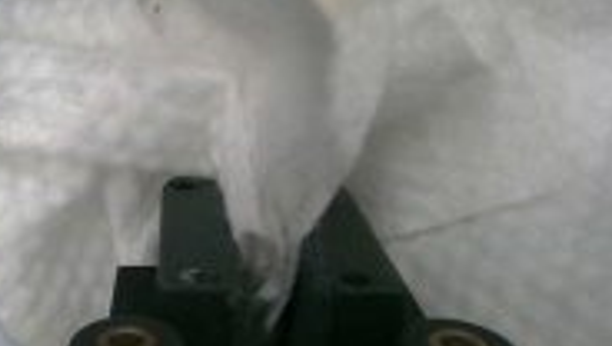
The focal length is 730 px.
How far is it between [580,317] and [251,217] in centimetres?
4.6

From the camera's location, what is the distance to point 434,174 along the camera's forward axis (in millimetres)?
116

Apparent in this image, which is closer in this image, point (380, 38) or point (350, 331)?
point (350, 331)

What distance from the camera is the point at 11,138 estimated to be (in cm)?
9.4

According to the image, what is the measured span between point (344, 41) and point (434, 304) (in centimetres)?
4.0

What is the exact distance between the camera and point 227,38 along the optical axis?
0.102m

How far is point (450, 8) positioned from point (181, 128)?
4.4 cm

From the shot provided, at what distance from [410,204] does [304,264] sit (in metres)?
0.036

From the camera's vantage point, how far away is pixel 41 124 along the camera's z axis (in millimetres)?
94

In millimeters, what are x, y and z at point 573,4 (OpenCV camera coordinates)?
(40, -26, 119)

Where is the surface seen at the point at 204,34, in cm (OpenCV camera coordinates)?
(-1.5, -2.0, 10.4)

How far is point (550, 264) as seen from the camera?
10.8cm

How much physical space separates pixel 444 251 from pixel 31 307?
6.2 centimetres

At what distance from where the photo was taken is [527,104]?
0.115 m

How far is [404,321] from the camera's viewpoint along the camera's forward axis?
0.077 m

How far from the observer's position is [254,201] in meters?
0.094

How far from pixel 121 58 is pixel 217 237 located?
32 millimetres

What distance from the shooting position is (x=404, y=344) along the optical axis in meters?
0.073

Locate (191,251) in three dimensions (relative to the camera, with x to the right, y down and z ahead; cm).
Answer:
(-1.3, 0.9, 8.1)
